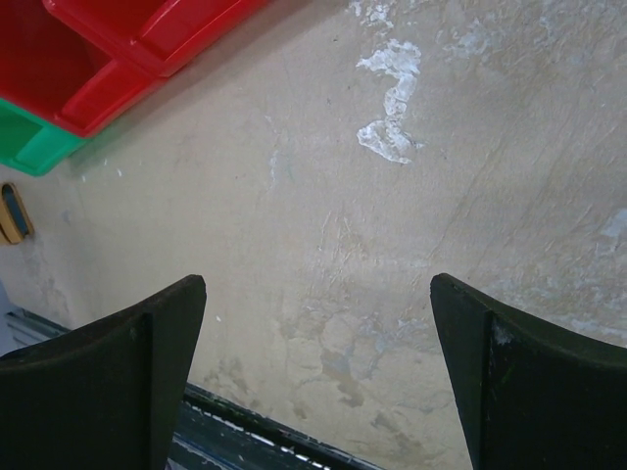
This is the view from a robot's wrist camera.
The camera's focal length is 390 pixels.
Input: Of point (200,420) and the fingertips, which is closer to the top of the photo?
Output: The fingertips
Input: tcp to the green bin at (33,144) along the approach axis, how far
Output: Roughly 0.193 m
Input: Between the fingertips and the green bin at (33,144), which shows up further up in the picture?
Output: The green bin at (33,144)
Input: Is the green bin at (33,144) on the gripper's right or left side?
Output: Left
